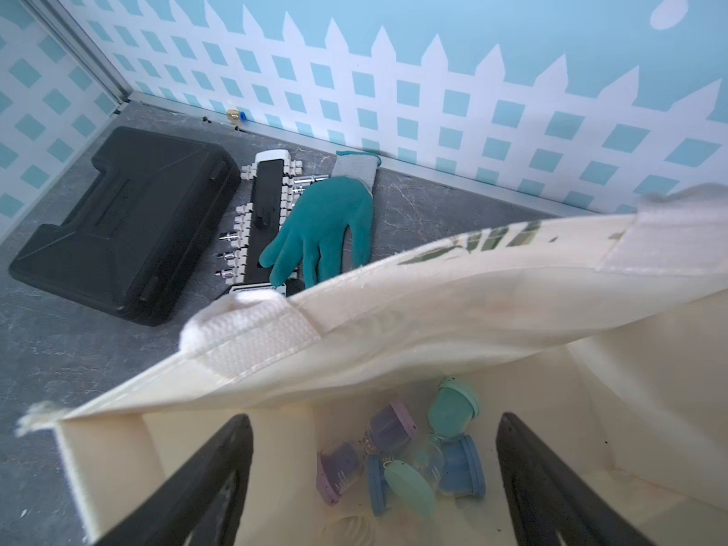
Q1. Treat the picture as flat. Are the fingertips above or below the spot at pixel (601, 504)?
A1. Above

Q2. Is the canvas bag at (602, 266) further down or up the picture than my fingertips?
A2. Up

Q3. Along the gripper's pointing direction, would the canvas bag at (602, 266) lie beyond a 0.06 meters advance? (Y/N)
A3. N

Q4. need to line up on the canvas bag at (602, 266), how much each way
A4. Right by 0.085 meters, up by 0.036 meters

